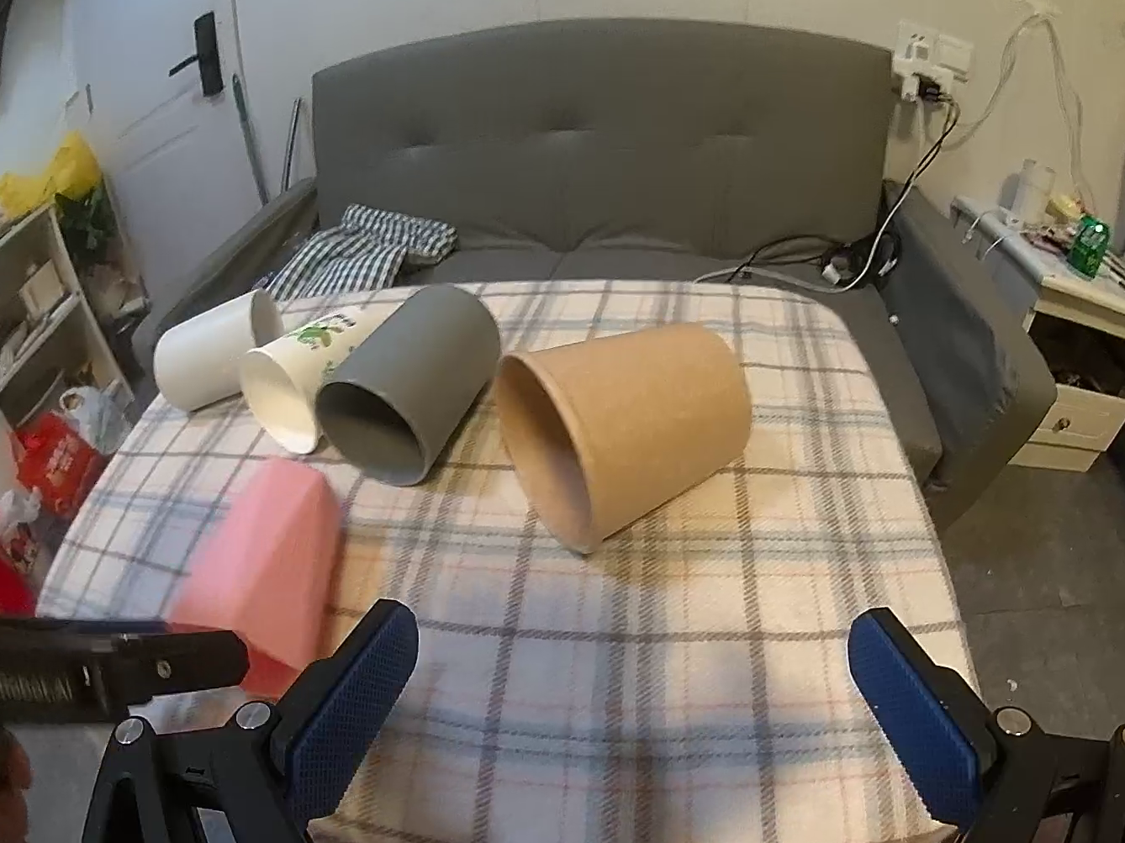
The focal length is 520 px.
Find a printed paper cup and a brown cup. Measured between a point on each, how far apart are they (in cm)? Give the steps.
Printed paper cup: pixel (296, 385), depth ≈ 23.7 cm
Brown cup: pixel (626, 430), depth ≈ 18.7 cm
Gap in the image plane ≈ 18.5 cm
Depth gap = 23.7 − 18.7 = 5.0 cm
Straight-line distance = √(gap in the image plane² + depth gap²) = √(18.5² + 5.0²) = 19.2 cm
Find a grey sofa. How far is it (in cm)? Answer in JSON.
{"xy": [601, 144], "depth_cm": 80.2}
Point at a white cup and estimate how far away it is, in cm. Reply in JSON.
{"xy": [208, 360], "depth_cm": 27.3}
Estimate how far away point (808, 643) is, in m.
0.199
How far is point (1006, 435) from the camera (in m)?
0.514
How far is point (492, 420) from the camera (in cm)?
29.3
